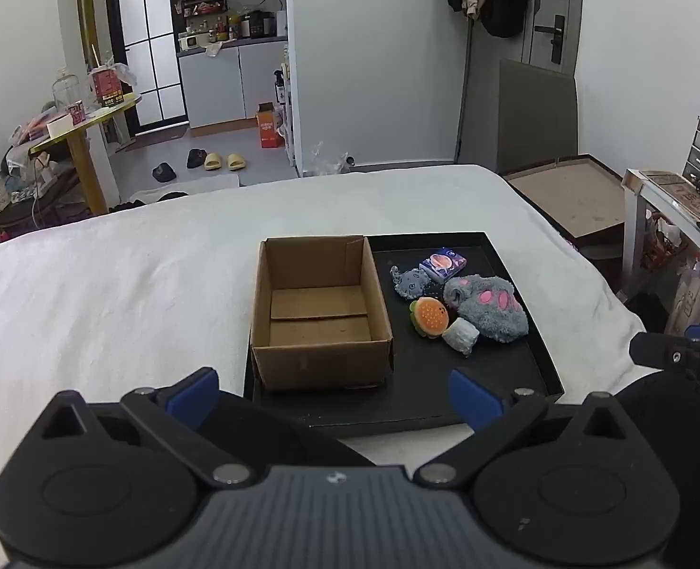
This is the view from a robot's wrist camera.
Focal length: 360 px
depth separation the surface at (x=167, y=356) to the surface at (x=248, y=237) - 227 mm
nearer to lens (the surface at (x=442, y=444) / the surface at (x=67, y=73)) - the surface at (x=442, y=444)
the surface at (x=262, y=36) camera distance - 2250 mm
the surface at (x=197, y=213) range from camera - 755 mm
lens-to-surface at (x=295, y=310) distance - 513 mm
the surface at (x=248, y=237) to the surface at (x=197, y=213) dist - 182 mm
estimated 3D distance, the surface at (x=442, y=444) to the surface at (x=262, y=36) - 2976 mm
